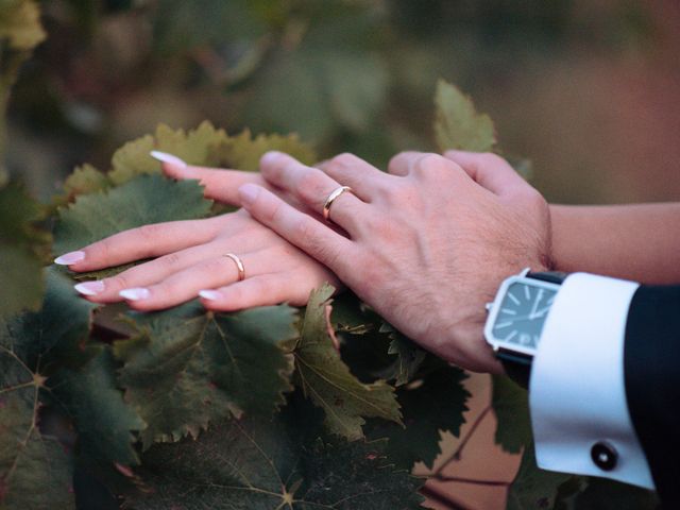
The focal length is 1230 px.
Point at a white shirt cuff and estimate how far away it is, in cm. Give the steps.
Location: (584, 381)
Endpoints: (582, 273), (589, 475)
Apparent size = √((589 - 582)² + (475 - 273)²) = 202 px
Actual size ≈ 9.6 cm
Distance = focal length · actual size / apparent size = 1230 · 9.6 / 202 = 58.5 cm
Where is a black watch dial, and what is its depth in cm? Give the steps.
Location: (523, 315)
Endpoints: (507, 342), (539, 286)
Apparent size = √((539 - 507)² + (342 - 286)²) = 64 px
Actual size ≈ 3.2 cm
Distance = focal length · actual size / apparent size = 1230 · 3.2 / 64 = 61.5 cm
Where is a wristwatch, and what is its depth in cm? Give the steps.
Location: (521, 320)
Endpoints: (506, 372), (533, 273)
Apparent size = √((533 - 506)² + (372 - 273)²) = 103 px
Actual size ≈ 5.0 cm
Distance = focal length · actual size / apparent size = 1230 · 5.0 / 103 = 59.7 cm
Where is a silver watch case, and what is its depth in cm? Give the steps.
Location: (496, 309)
Endpoints: (496, 352), (528, 268)
Apparent size = √((528 - 496)² + (352 - 268)²) = 90 px
Actual size ≈ 4.4 cm
Distance = focal length · actual size / apparent size = 1230 · 4.4 / 90 = 60.1 cm
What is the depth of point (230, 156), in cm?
76.1
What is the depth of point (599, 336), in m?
0.581
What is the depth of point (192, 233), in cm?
66.7
